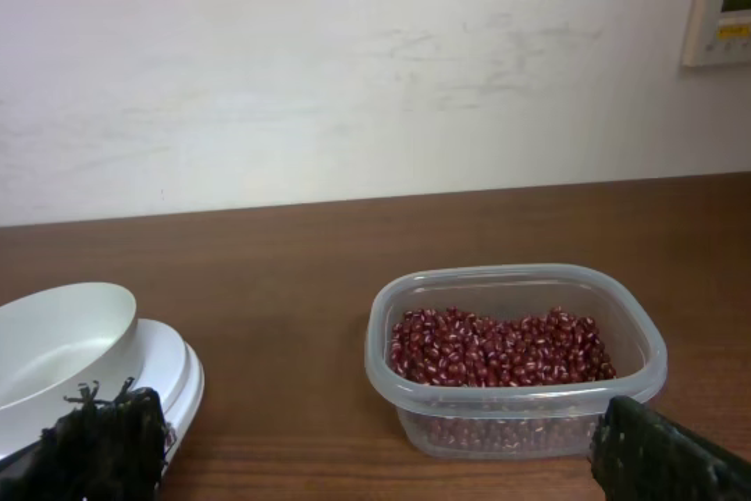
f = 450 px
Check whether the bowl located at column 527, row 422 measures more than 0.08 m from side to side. Yes.
